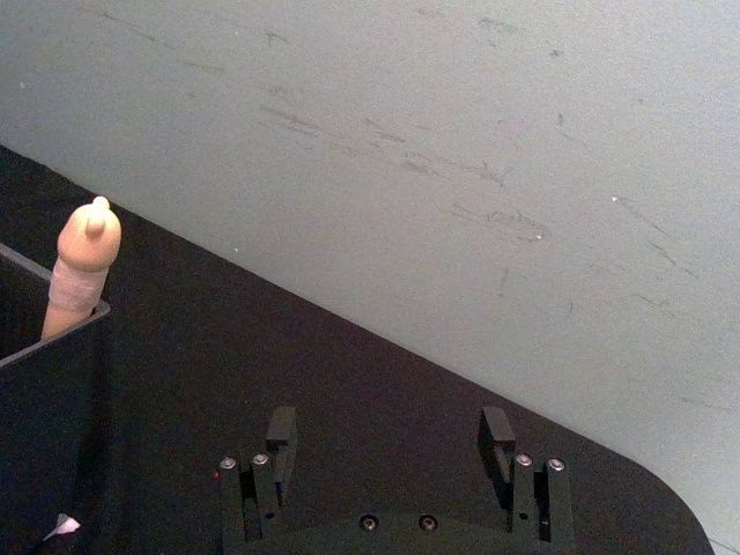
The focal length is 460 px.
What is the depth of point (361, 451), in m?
0.312
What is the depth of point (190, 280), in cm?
41.2
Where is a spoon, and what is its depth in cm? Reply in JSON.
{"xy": [84, 266], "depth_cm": 14.2}
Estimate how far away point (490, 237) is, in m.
0.393
